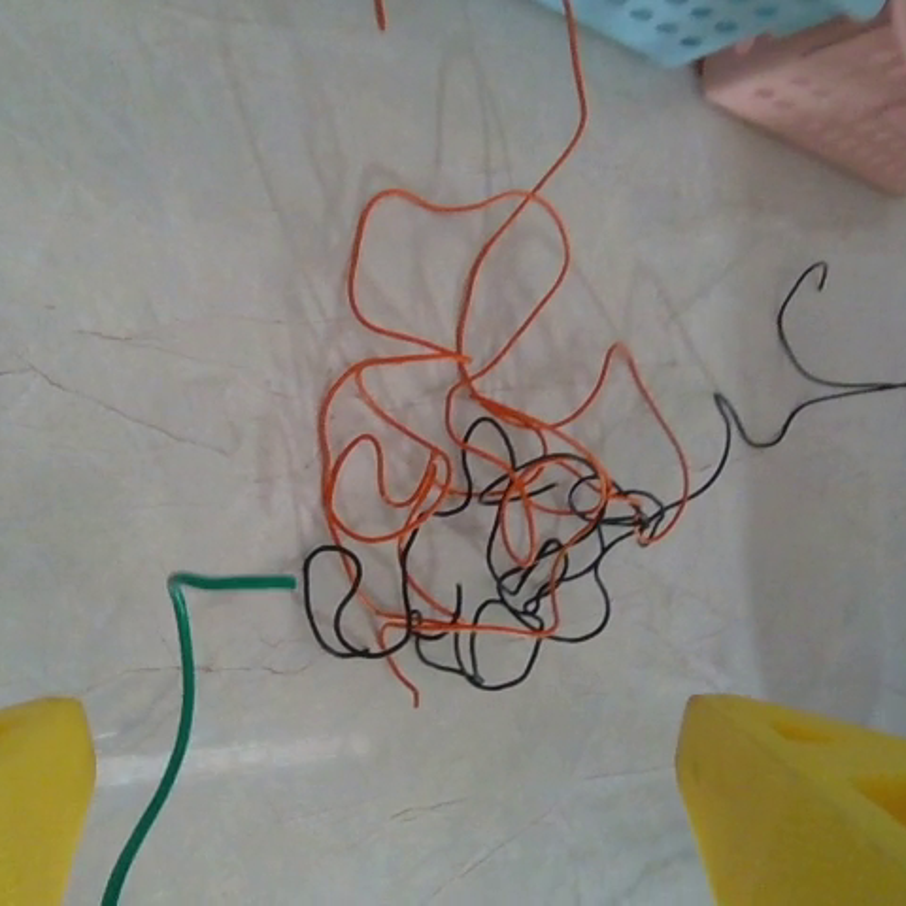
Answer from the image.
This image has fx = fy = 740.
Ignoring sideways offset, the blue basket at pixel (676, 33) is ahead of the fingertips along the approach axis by 25.7 cm.
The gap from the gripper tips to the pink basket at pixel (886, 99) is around 34.0 cm.
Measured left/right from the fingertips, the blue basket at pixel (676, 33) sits 11.5 cm to the right.
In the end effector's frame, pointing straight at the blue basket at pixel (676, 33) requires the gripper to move up.
